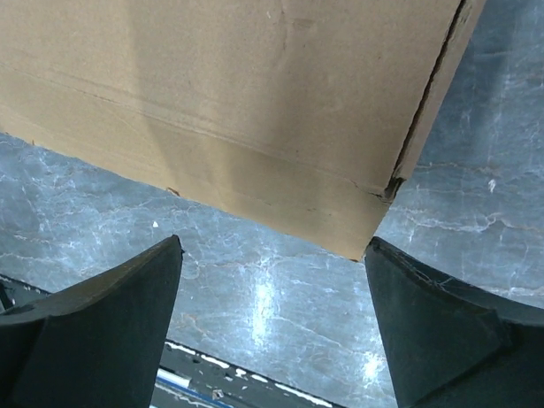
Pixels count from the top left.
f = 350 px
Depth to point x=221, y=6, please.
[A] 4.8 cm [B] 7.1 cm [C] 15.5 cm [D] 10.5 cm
D
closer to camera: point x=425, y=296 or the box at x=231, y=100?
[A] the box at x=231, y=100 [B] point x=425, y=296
B
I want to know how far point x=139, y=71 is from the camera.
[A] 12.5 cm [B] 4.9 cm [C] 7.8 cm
A
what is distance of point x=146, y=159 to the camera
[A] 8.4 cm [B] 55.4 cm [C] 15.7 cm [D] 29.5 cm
C
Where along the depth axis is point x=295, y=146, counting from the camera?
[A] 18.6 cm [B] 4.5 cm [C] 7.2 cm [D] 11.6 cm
D
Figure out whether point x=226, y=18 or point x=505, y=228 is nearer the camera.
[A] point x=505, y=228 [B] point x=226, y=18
B
